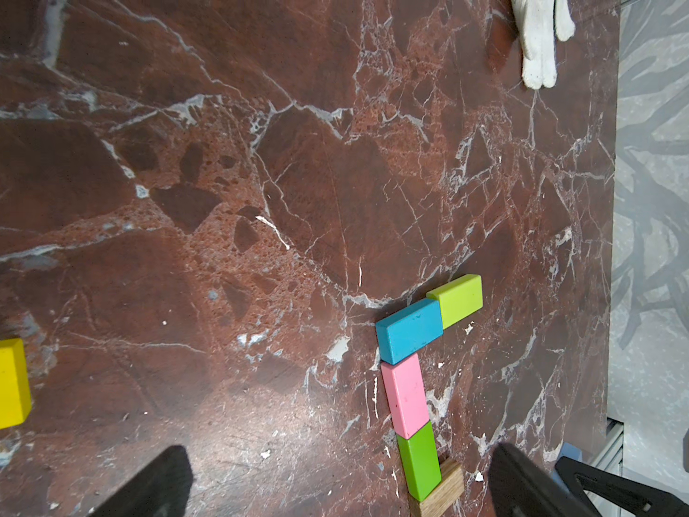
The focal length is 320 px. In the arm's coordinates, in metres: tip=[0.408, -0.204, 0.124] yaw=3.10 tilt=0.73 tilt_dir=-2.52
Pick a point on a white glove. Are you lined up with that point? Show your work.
White glove: pixel (538, 26)
Spot straight below the gripper: (232, 365)
Offset right in the picture ≈ 0.315 m
Offset up in the picture ≈ 0.290 m
Picture right, in the arm's axes = (cos(yaw), sin(yaw)) = (cos(3.10), sin(3.10)) = (-0.999, 0.042)
Picture up, in the arm's axes = (-sin(yaw), cos(yaw)) = (-0.042, -0.999)
Move = offset right × picture right + offset up × picture up = 0.315 × (-0.999, 0.042) + 0.290 × (-0.042, -0.999) = (-0.327, -0.276) m
New position = tip + move = (0.408, -0.204) + (-0.327, -0.276) = (0.081, -0.480) m
Length of the move = √((-0.327)² + (-0.276)²) = 0.428 m
Lined up (within 0.02 m)? 0.428 ≥ 0.02, so no
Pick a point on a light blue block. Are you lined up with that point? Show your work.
Light blue block: pixel (406, 331)
Spot straight below the gripper: (232, 365)
Offset right in the picture ≈ 0.129 m
Offset up in the picture ≈ 0.007 m
Picture right, in the arm's axes = (cos(yaw), sin(yaw)) = (cos(3.10), sin(3.10)) = (-0.999, 0.042)
Picture up, in the arm's axes = (-sin(yaw), cos(yaw)) = (-0.042, -0.999)
Move = offset right × picture right + offset up × picture up = 0.129 × (-0.999, 0.042) + 0.007 × (-0.042, -0.999) = (-0.129, -0.002) m
New position = tip + move = (0.408, -0.204) + (-0.129, -0.002) = (0.279, -0.206) m
Length of the move = √((-0.129)² + (-0.002)²) = 0.129 m
Lined up (within 0.02 m)? 0.129 ≥ 0.02, so no
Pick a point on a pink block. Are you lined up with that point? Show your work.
Pink block: pixel (403, 380)
Spot straight below the gripper: (232, 365)
Offset right in the picture ≈ 0.127 m
Offset up in the picture ≈ -0.029 m
Picture right, in the arm's axes = (cos(yaw), sin(yaw)) = (cos(3.10), sin(3.10)) = (-0.999, 0.042)
Picture up, in the arm's axes = (-sin(yaw), cos(yaw)) = (-0.042, -0.999)
Move = offset right × picture right + offset up × picture up = 0.127 × (-0.999, 0.042) + (-0.029) × (-0.042, -0.999) = (-0.126, 0.034) m
New position = tip + move = (0.408, -0.204) + (-0.126, 0.034) = (0.282, -0.170) m
Length of the move = √((-0.126)² + 0.034²) = 0.131 m
Lined up (within 0.02 m)? 0.131 ≥ 0.02, so no
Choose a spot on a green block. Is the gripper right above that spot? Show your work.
Green block: pixel (418, 448)
Spot straight below the gripper: (232, 365)
Offset right in the picture ≈ 0.149 m
Offset up in the picture ≈ -0.088 m
Picture right, in the arm's axes = (cos(yaw), sin(yaw)) = (cos(3.10), sin(3.10)) = (-0.999, 0.042)
Picture up, in the arm's axes = (-sin(yaw), cos(yaw)) = (-0.042, -0.999)
Move = offset right × picture right + offset up × picture up = 0.149 × (-0.999, 0.042) + (-0.088) × (-0.042, -0.999) = (-0.145, 0.094) m
New position = tip + move = (0.408, -0.204) + (-0.145, 0.094) = (0.263, -0.110) m
Length of the move = √((-0.145)² + 0.094²) = 0.173 m
Lined up (within 0.02 m)? 0.173 ≥ 0.02, so no
